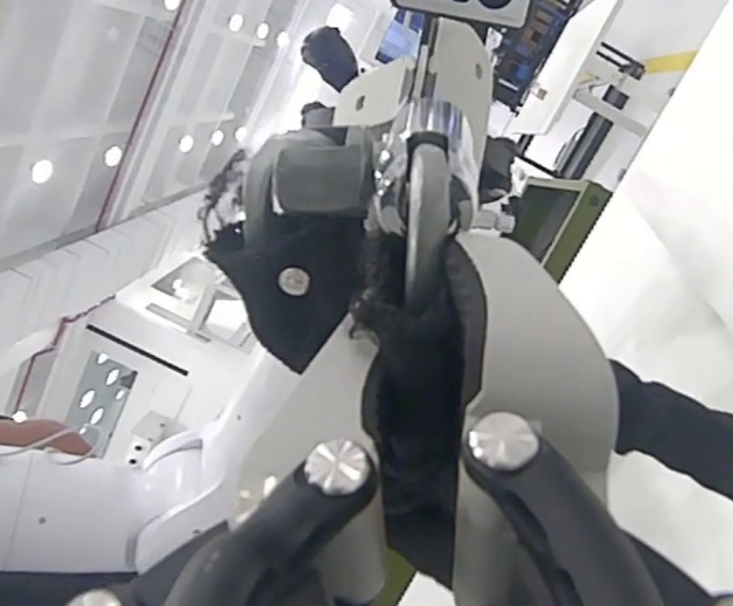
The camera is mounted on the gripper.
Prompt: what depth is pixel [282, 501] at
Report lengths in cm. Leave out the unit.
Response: 8.3

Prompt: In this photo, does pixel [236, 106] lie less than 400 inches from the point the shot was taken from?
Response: yes

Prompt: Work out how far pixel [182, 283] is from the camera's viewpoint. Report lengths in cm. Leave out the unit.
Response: 593.0

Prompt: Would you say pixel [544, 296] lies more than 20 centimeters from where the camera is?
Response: no

